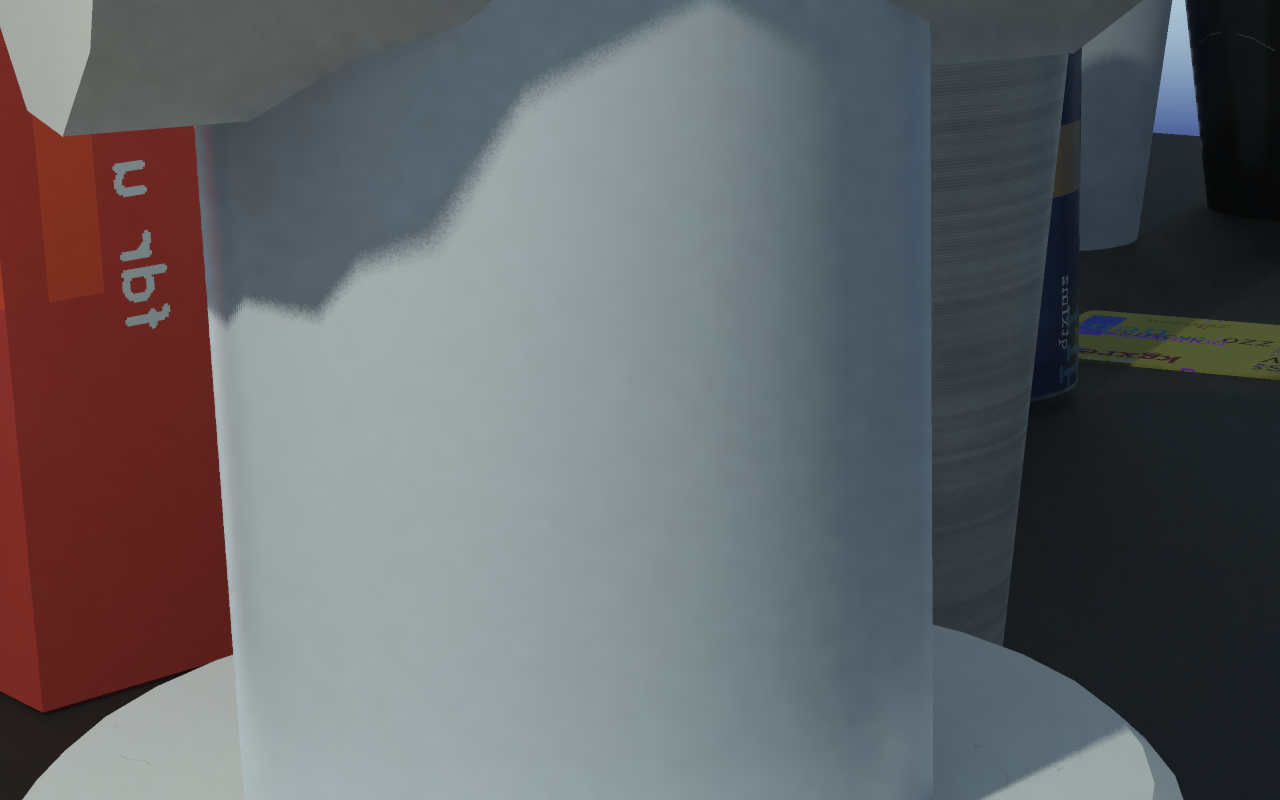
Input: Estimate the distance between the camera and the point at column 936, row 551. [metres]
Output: 0.420m
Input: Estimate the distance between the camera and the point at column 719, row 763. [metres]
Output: 0.270m
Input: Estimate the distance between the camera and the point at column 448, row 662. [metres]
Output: 0.267m
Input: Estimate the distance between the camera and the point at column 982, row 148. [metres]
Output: 0.400m
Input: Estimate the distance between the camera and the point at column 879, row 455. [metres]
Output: 0.276m
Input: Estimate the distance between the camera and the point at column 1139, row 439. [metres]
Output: 0.576m
